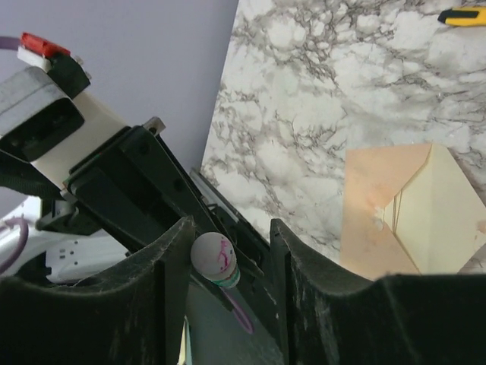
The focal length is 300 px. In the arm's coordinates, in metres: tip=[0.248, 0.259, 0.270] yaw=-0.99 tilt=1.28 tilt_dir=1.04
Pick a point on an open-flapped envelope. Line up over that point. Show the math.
Open-flapped envelope: pixel (414, 213)
Spot straight below the gripper: (459, 224)
Gap right in the picture ≈ -0.043 m
Gap up in the picture ≈ 0.014 m
Picture right, in the arm's axes = (cos(yaw), sin(yaw)) = (cos(-0.99), sin(-0.99)) = (0.549, -0.836)
Picture up, in the arm's axes = (-sin(yaw), cos(yaw)) = (0.836, 0.549)
Move = gap right × picture right + gap up × picture up = -0.043 × (0.549, -0.836) + 0.014 × (0.836, 0.549) = (-0.012, 0.044) m
New position = tip + move = (0.248, 0.259) + (-0.012, 0.044) = (0.236, 0.303) m
Length of the move = √((-0.012)² + 0.044²) = 0.046 m
Lined up before the move (within 0.02 m)? 0.046 ≥ 0.02, so no
